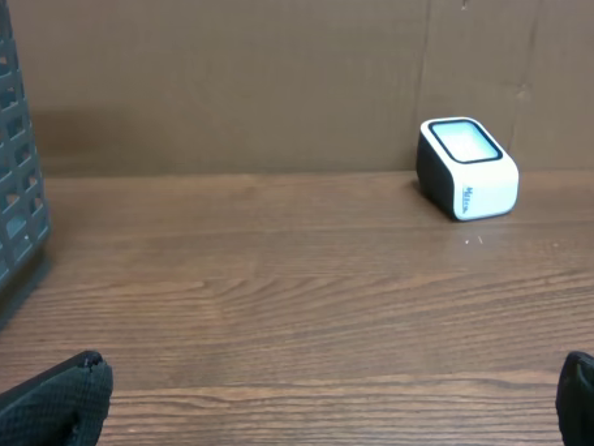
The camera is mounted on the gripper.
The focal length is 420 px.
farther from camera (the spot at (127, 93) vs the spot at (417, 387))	the spot at (127, 93)
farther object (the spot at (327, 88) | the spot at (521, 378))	the spot at (327, 88)
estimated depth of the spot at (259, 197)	55 cm
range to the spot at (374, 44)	54 cm
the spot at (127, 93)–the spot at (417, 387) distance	52 cm
